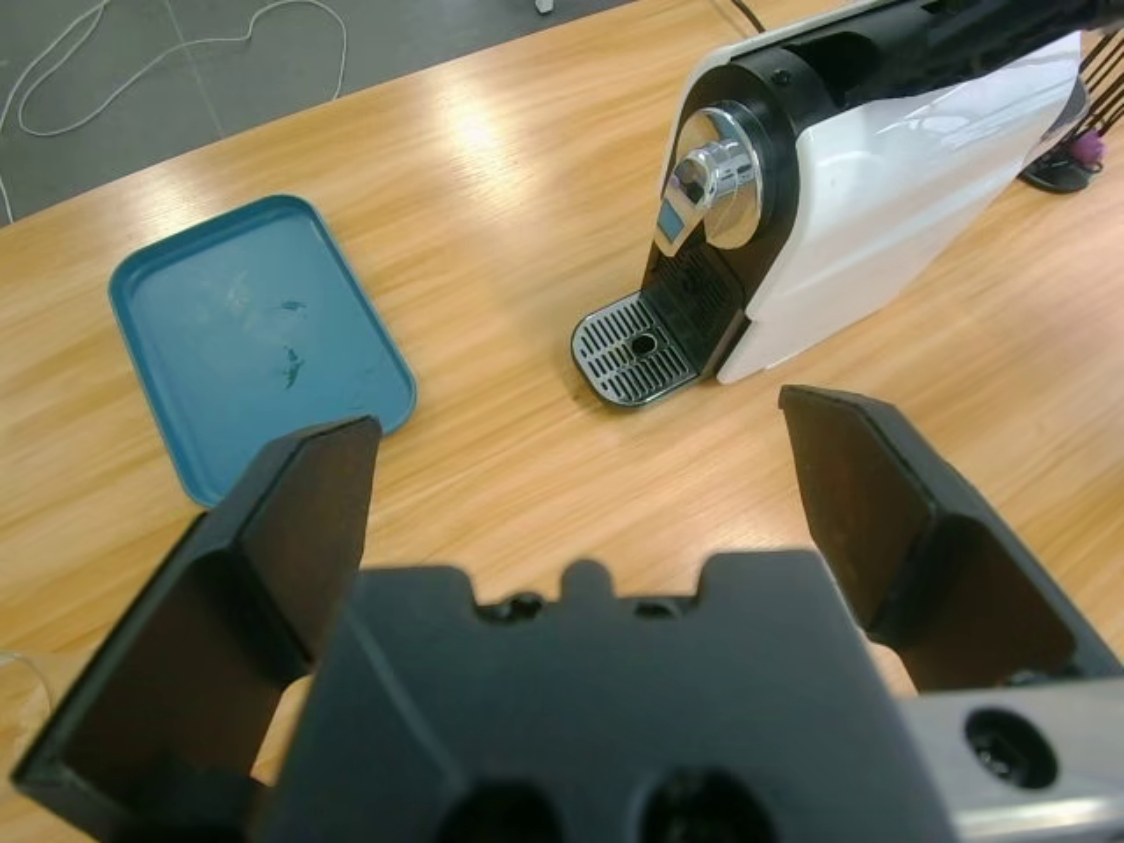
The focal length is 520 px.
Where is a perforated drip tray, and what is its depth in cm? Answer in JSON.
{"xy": [629, 359], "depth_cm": 39.1}
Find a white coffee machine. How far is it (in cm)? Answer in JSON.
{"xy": [845, 139], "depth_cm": 22.2}
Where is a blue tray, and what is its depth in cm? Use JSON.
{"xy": [255, 338], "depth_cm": 40.1}
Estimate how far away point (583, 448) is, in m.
0.391
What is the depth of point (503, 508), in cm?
37.3
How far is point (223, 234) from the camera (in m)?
0.426
